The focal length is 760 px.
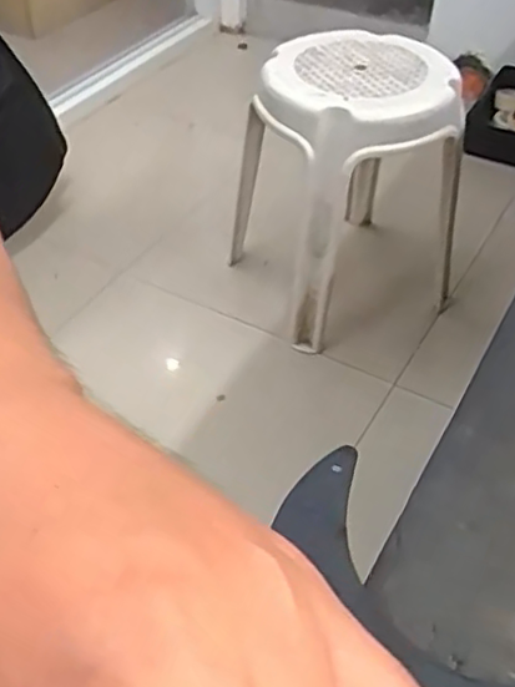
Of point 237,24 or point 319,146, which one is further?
point 237,24

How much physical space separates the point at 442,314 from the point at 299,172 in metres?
0.41

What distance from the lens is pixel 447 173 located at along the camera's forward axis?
1.39m

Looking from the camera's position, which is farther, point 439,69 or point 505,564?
point 439,69

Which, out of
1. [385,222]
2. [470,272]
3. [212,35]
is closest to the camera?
[470,272]

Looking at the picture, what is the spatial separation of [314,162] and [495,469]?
1.01 m

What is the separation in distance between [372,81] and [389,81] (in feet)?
0.11

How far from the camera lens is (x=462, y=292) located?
4.854 ft

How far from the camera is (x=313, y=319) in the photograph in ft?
4.75

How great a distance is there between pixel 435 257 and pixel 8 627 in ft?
4.98

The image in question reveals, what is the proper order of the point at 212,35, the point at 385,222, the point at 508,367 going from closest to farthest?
1. the point at 508,367
2. the point at 385,222
3. the point at 212,35

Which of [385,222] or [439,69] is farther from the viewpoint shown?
[385,222]

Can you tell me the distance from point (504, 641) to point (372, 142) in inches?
40.57

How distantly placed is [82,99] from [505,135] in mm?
1252

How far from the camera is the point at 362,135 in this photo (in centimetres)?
117.7

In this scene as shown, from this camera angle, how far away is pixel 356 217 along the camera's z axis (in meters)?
1.73

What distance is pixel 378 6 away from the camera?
251.1 centimetres

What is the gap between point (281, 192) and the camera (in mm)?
1410

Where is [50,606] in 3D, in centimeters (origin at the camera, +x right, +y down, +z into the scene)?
(-3.2, 4.1, 11.6)

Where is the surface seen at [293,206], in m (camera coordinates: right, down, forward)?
(0.065, -0.247, 1.386)

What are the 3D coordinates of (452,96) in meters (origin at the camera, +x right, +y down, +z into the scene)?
(0.315, -0.400, 1.263)

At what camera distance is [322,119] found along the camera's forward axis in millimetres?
1178

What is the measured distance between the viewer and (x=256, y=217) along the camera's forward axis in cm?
154.0
